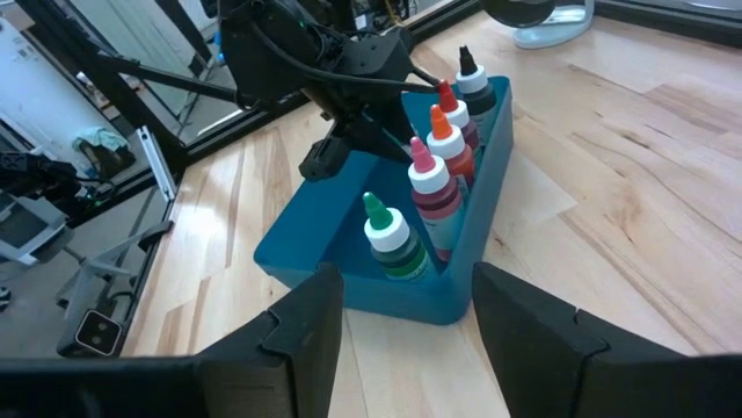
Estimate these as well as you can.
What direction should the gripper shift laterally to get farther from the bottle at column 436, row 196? Left.
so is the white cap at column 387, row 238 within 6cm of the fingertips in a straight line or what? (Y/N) N.
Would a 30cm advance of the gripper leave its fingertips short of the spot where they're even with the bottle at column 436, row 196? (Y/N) N.
